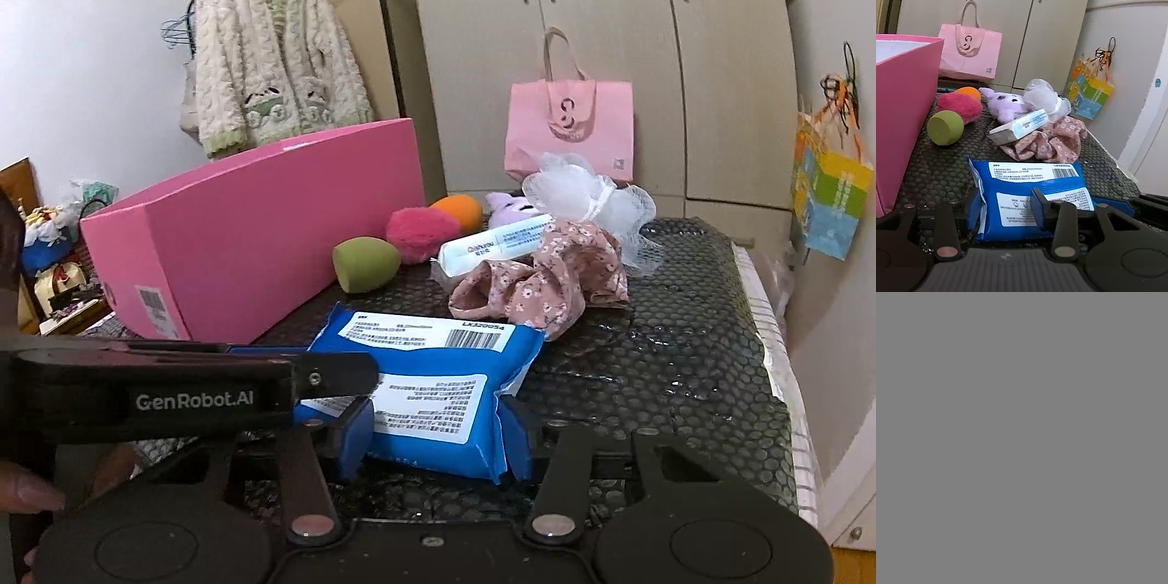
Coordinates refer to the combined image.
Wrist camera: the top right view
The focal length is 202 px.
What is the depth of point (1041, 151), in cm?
23.2
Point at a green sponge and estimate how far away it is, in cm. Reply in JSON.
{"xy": [945, 127], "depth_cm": 21.1}
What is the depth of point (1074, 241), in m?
0.065
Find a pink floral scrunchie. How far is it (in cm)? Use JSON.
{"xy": [1050, 143], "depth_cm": 23.6}
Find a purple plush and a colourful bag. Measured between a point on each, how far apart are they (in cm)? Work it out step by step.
Purple plush: at (1005, 106), depth: about 30.1 cm
Colourful bag: at (1091, 94), depth: about 80.1 cm
Gap across the image: about 41.6 cm
Depth gap = 80.1 - 30.1 = 50.0 cm
Distance = sqrt(gap across the image^2 + depth gap^2) = sqrt(41.6^2 + 50.0^2) = 65.0 cm
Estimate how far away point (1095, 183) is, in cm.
23.2
